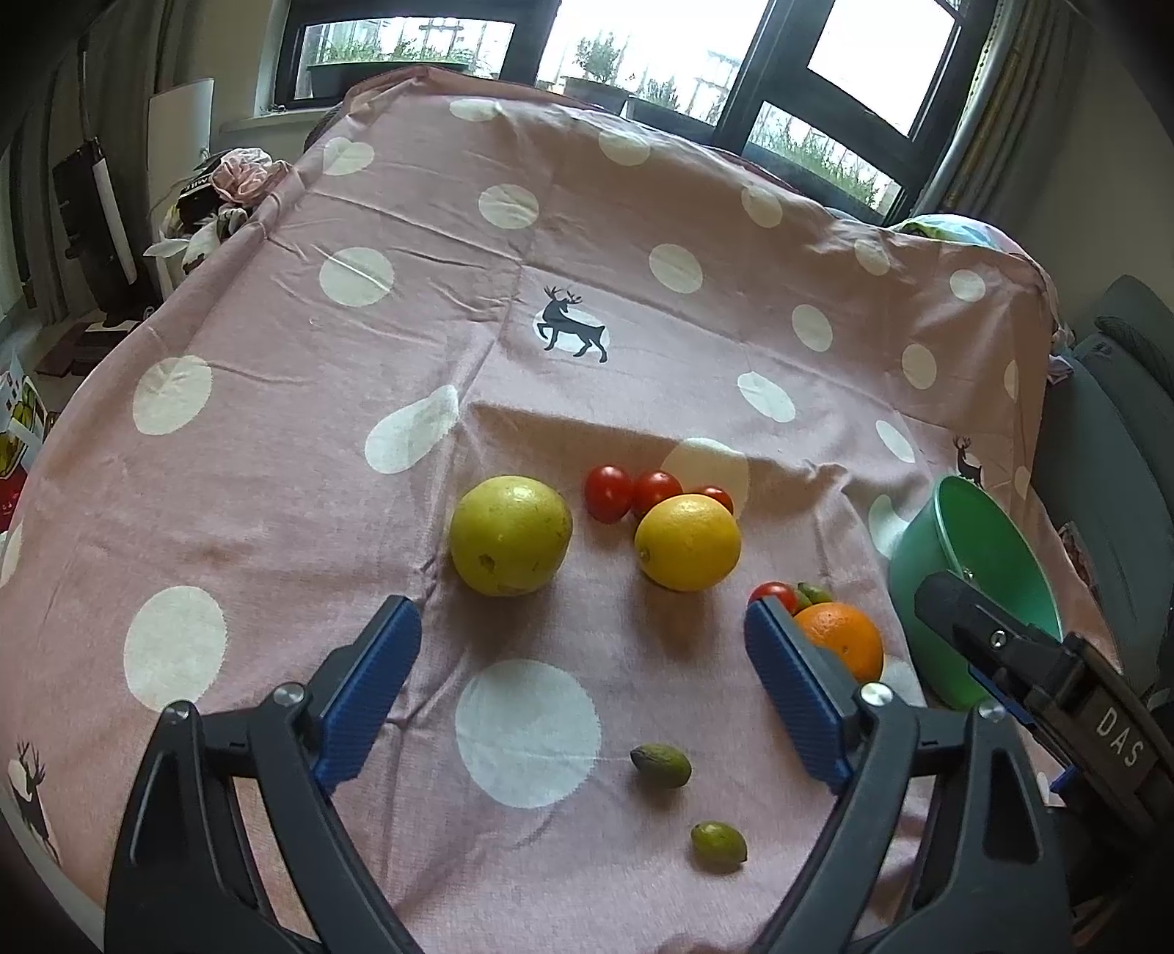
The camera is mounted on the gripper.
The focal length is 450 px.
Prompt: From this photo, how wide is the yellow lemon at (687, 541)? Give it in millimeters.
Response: Approximately 51 mm.

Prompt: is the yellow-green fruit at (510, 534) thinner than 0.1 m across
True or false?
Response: True

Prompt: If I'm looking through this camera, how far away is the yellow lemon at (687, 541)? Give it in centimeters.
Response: Its depth is about 21 cm.

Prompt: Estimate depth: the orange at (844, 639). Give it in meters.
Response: Approximately 0.18 m.

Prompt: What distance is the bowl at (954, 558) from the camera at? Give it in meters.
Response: The depth is 0.20 m.

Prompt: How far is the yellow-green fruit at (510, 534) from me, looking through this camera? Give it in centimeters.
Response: The camera is 18 cm from the yellow-green fruit at (510, 534).

